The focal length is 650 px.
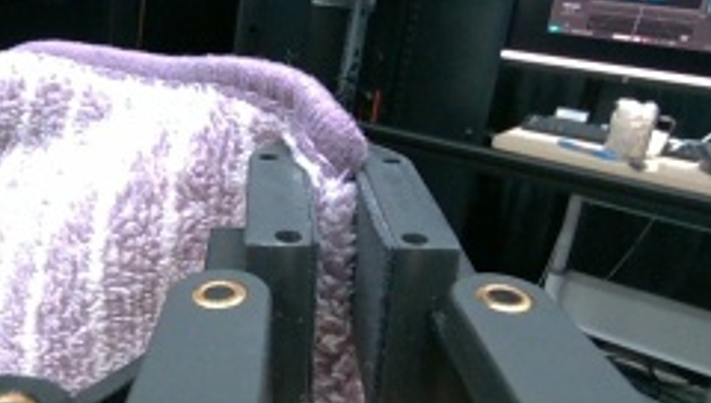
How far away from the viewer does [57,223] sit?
0.126 metres

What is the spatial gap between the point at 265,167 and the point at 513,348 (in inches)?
1.90

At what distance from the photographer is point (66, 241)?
0.124m

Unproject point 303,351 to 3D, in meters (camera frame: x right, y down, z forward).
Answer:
(-0.007, 0.019, 0.081)

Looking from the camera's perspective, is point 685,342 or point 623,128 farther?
point 685,342

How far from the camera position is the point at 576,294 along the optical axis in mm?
1678

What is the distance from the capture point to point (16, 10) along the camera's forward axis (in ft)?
4.128

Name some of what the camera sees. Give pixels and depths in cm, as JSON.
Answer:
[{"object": "fabric", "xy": [90, 205], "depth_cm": 12.5}]

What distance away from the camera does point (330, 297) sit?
9.9 cm

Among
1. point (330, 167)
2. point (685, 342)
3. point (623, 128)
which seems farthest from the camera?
point (685, 342)

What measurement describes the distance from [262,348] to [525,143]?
128.3 cm

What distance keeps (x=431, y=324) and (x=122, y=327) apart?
6.5cm

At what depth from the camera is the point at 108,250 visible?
0.122 m

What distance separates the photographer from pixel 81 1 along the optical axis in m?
1.393

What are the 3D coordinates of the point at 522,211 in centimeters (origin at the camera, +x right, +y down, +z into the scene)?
(50.0, 2.9, 205.0)

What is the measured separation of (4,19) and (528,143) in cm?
109.4

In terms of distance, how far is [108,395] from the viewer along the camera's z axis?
0.062 meters

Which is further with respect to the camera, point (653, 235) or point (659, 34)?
point (653, 235)
